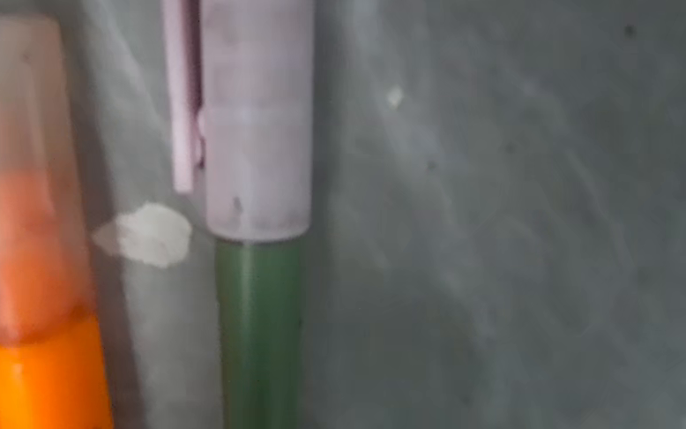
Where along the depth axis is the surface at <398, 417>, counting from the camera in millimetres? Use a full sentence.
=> Seen from the camera, the surface at <398, 417> lies at a depth of 91 mm.
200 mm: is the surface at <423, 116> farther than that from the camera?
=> no
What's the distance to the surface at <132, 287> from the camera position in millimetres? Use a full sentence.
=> The surface at <132, 287> appears at a camera distance of 81 mm.
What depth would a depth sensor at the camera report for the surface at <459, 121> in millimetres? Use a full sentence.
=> The z-distance from the camera to the surface at <459, 121> is 83 mm.
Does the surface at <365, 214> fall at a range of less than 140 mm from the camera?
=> yes
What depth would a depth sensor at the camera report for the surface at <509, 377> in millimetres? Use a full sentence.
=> The scene depth at the surface at <509, 377> is 92 mm.
